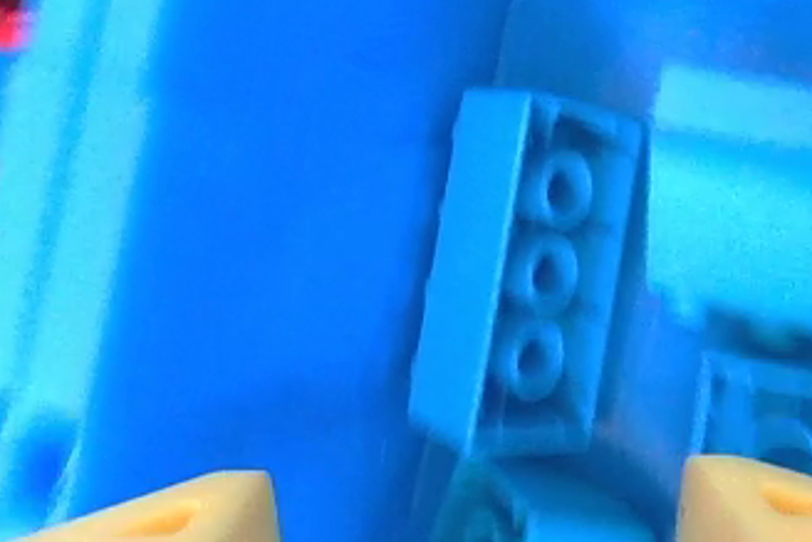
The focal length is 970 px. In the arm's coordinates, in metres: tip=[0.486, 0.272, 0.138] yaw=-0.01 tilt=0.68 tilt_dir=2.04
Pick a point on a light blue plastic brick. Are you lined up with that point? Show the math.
Light blue plastic brick: pixel (538, 204)
Where the gripper would land if lowered vertically: (667, 392)
Error right in the image ≈ -0.016 m
Error up in the image ≈ 0.036 m
Image right, in the arm's axes = (cos(yaw), sin(yaw)) = (cos(-0.01), sin(-0.01)) = (1.000, -0.010)
Image up, in the arm's axes = (-sin(yaw), cos(yaw)) = (0.010, 1.000)
Move = error right × image right + error up × image up = -0.016 × (1.000, -0.010) + 0.036 × (0.010, 1.000) = (-0.016, 0.036) m
New position = tip + move = (0.486, 0.272) + (-0.016, 0.036) = (0.470, 0.308) m
Distance to move = √((-0.016)² + 0.036²) = 0.039 m
Lined up (within 0.02 m)? 0.039 ≥ 0.02, so no
